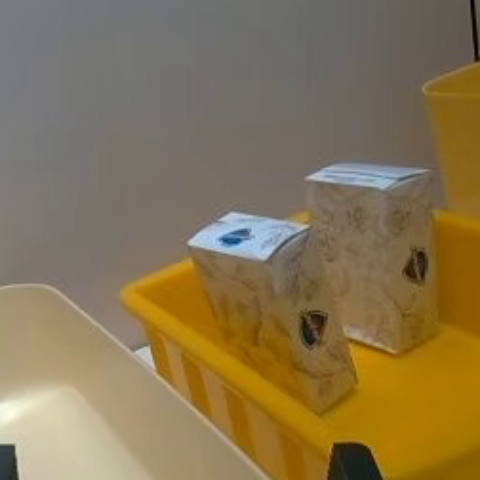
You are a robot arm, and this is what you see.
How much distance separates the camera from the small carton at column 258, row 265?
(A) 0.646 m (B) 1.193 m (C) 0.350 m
(C) 0.350 m
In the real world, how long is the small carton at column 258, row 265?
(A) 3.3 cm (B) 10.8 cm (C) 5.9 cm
(B) 10.8 cm
